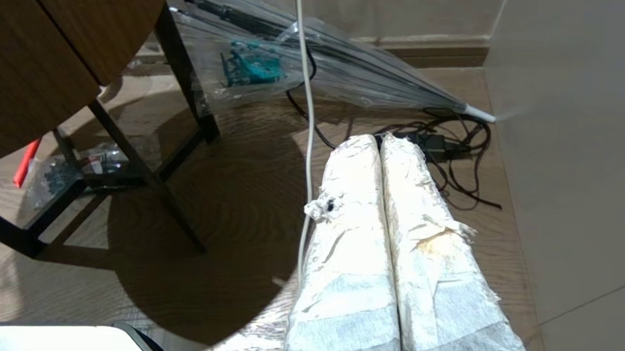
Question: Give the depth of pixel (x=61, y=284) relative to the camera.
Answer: 74.3 cm

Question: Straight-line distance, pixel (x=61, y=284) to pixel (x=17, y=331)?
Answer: 29.1 cm

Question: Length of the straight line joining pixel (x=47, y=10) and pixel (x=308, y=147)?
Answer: 57.9 cm

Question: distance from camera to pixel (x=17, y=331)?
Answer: 47.1 cm

